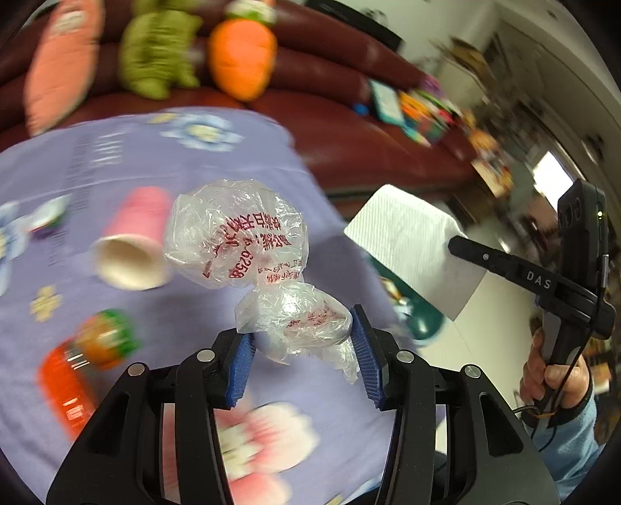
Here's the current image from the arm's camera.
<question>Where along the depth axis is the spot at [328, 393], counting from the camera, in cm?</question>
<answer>Around 20.5 cm</answer>
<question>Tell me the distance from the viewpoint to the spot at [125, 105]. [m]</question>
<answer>Around 0.427 m</answer>
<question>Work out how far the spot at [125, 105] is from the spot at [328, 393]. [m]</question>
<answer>Around 0.785 m</answer>
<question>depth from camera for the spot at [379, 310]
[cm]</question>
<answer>Around 28.7 cm</answer>
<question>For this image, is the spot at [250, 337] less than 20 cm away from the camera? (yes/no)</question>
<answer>Yes</answer>
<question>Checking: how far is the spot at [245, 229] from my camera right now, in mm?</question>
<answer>Around 95 mm</answer>
